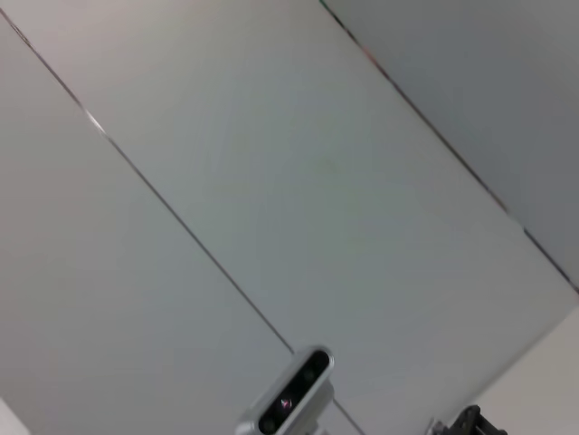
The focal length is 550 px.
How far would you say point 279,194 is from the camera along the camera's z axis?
86.6cm

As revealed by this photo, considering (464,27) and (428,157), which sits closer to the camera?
(464,27)

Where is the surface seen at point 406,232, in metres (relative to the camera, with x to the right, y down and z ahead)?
(0.176, 0.022, 0.868)

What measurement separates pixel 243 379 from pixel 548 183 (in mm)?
528

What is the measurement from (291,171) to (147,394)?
406mm

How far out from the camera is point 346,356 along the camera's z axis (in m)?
0.850

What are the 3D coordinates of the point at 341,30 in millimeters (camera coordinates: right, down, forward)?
(74, -306, 895)

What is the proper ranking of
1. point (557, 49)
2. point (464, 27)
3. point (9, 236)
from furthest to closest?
1. point (9, 236)
2. point (464, 27)
3. point (557, 49)

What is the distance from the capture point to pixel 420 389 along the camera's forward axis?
0.850m

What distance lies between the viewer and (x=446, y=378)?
2.793 feet

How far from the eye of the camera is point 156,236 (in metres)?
0.855

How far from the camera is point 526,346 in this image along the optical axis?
857 mm

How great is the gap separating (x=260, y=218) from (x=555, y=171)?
1.405 ft

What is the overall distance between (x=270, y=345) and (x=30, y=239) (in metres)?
0.404

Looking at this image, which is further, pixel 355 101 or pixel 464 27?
pixel 355 101

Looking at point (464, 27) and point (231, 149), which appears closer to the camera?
point (464, 27)

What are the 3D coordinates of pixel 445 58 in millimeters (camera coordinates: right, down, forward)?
(208, -223, 768)

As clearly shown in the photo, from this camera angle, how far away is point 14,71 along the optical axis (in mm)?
871

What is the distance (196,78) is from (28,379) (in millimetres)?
528

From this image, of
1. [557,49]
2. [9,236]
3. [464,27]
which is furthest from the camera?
[9,236]

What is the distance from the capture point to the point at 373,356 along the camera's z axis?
2.795ft

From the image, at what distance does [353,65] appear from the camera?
88.8 cm

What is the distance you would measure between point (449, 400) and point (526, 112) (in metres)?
0.440
